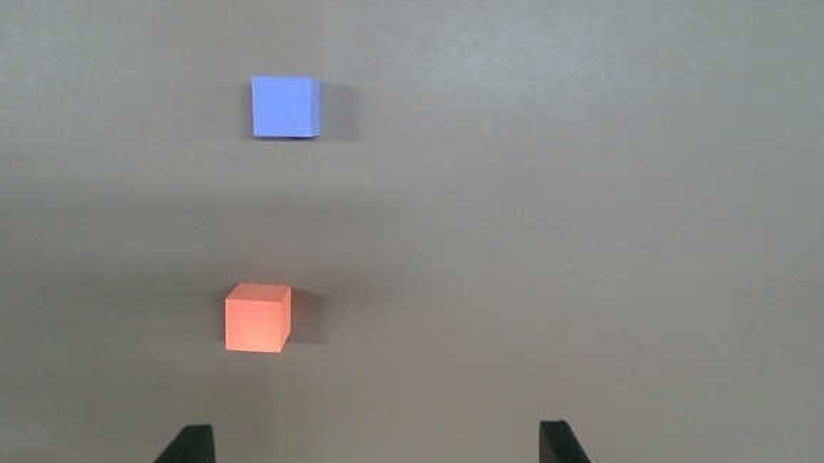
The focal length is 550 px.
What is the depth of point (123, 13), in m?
0.60
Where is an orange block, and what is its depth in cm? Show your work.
Pixel: (257, 308)
Edge pixels: (258, 284), (258, 351)
Apparent size = 351 - 284 = 67 px
Real size ≈ 7.7 cm
Distance from the camera = focal length × real size / apparent size = 550 × 7.7 / 67 = 63.2 cm
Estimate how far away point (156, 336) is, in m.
0.68
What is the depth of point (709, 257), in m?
0.66
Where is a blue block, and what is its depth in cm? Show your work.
Pixel: (285, 101)
Edge pixels: (253, 106), (318, 106)
Apparent size = 318 - 253 = 65 px
Real size ≈ 6.7 cm
Distance from the camera = focal length × real size / apparent size = 550 × 6.7 / 65 = 56.7 cm
